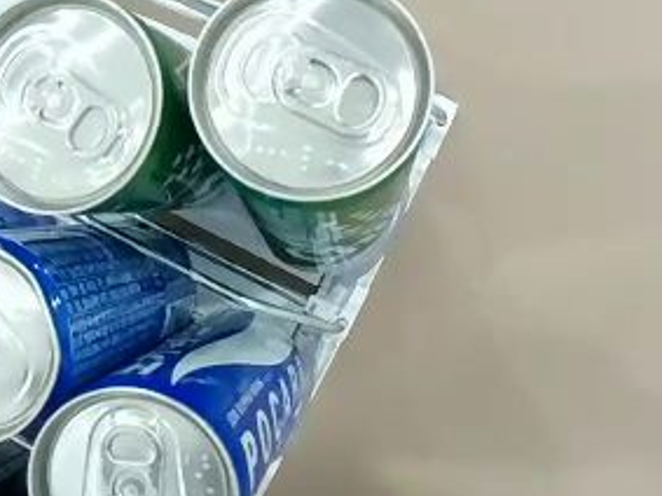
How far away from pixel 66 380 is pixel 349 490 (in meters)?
0.167

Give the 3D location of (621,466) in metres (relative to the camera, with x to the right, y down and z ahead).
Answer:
(0.119, 0.086, 0.318)

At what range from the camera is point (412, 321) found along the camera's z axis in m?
0.321

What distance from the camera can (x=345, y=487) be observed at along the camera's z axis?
328 millimetres

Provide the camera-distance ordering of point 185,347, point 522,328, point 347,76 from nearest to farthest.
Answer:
1. point 347,76
2. point 185,347
3. point 522,328

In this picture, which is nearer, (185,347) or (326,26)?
(326,26)

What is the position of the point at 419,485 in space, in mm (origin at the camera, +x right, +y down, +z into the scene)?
(37, 94, 325)

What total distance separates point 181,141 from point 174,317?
3.88 inches

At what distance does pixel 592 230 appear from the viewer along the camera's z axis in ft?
1.027

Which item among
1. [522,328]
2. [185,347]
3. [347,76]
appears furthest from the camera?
[522,328]

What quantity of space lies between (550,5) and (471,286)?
112 millimetres

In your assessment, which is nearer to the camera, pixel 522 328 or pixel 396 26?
pixel 396 26

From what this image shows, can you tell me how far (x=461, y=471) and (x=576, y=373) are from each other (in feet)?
0.194

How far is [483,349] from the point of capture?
320 millimetres

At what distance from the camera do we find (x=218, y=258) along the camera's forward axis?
1.045 ft

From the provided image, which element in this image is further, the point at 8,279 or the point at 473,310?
the point at 473,310

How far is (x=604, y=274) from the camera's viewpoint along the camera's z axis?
314 mm

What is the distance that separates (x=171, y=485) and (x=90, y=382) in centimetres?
3.9

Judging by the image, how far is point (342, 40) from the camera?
175mm

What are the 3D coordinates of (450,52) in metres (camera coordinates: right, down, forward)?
(0.046, -0.074, 0.313)

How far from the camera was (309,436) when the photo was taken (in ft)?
1.075

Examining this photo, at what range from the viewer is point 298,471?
329 millimetres

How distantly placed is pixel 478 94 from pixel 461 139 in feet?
0.059
